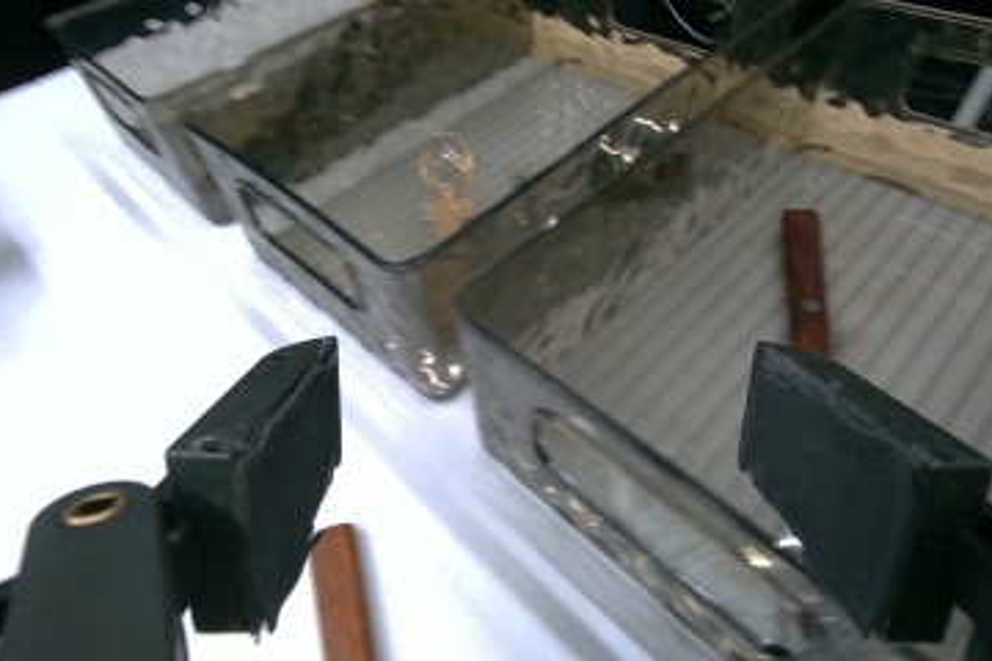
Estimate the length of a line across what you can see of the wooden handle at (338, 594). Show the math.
Actual size ≈ 1.5 cm
Edge pixels: (315, 598), (361, 591)
Size in the image = √((361 - 315)² + (598 - 591)²) = 47 px
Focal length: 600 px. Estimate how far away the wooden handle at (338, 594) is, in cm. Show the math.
Distance = focal length · actual size / size in the image = 600 · 1.5 / 47 = 19.1 cm
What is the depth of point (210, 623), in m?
0.067
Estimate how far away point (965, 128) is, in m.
0.270
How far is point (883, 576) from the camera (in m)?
0.068
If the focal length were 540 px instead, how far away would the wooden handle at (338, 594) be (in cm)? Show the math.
Distance = focal length · actual size / size in the image = 540 · 1.5 / 47 = 17.2 cm
